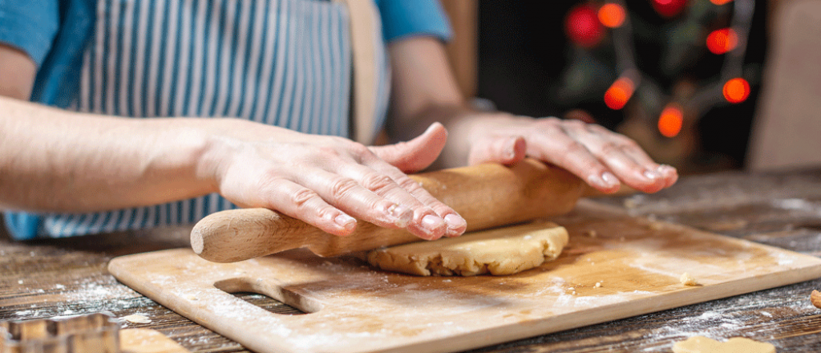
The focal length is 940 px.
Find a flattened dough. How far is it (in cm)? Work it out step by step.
Pixel: (476, 252)
Edges: (371, 263), (567, 242)
Span in the image = √((567 − 371)² + (263 − 242)²) = 197 px
True span ≈ 12.6 cm
Distance = focal length × true span ÷ span in the image = 940 × 12.6 ÷ 197 = 60.1 cm
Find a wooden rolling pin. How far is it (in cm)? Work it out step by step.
Pixel: (447, 185)
Edges: (192, 245), (582, 182)
Span in the image = √((582 − 192)² + (245 − 182)²) = 395 px
True span ≈ 27.5 cm
Distance = focal length × true span ÷ span in the image = 940 × 27.5 ÷ 395 = 65.4 cm
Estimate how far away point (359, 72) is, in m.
0.907
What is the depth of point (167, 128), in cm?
64.4
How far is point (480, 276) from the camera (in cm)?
59.7
